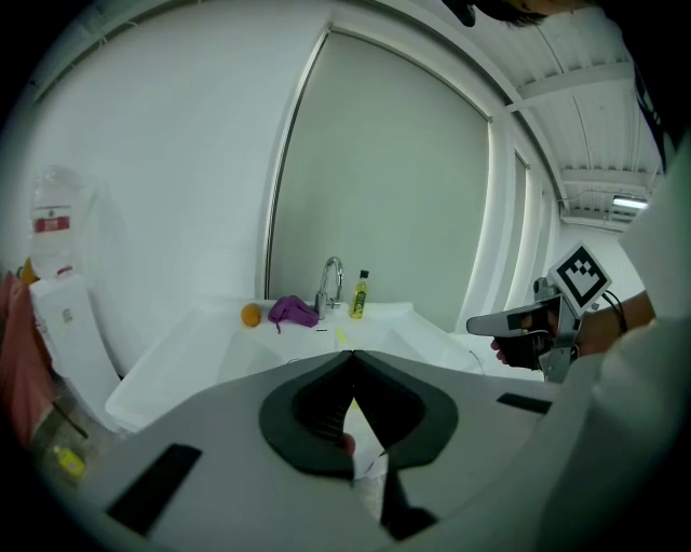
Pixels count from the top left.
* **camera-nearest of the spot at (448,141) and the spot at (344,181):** the spot at (344,181)
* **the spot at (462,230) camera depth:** 1048 millimetres
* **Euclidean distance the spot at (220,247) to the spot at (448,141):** 1480 millimetres
